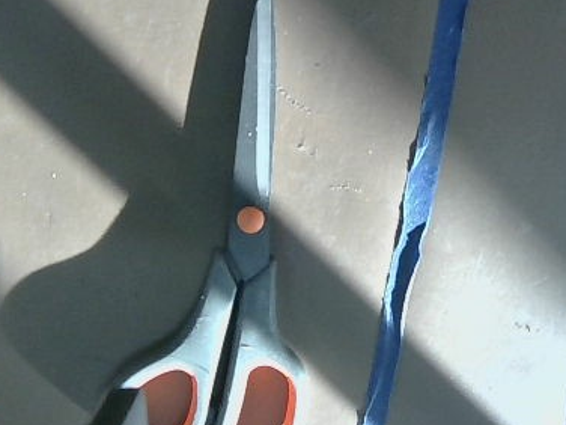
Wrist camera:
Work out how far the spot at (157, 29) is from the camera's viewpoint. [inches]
9.7 inches
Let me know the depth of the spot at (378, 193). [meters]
0.257 meters
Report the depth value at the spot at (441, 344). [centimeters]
26.9 centimeters
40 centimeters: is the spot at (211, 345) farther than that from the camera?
no
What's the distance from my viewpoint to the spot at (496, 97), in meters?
0.249 meters
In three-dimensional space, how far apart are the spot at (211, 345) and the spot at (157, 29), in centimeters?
11.5 centimeters
